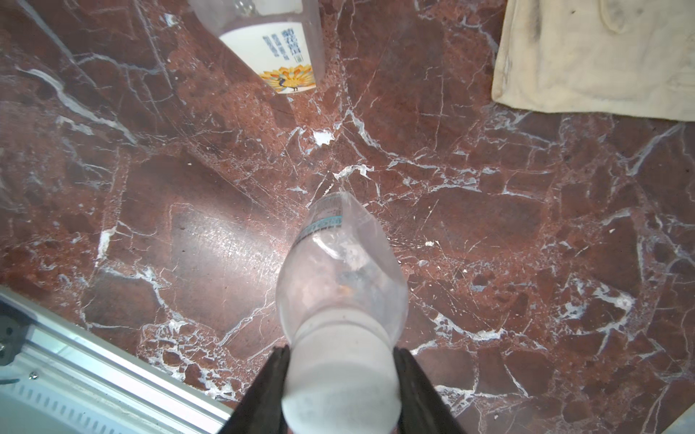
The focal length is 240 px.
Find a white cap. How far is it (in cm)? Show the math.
Position in the image: (341, 395)
Endpoints: (287, 371), (396, 371)
Size in pixels = 396 − 287 = 109 px
Actual size ≈ 3.5 cm
Distance from the camera = focal length × actual size / size in pixels = 240 × 3.5 / 109 = 7.7 cm
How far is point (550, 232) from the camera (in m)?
0.267
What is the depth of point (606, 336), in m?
0.292
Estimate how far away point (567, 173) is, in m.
0.254
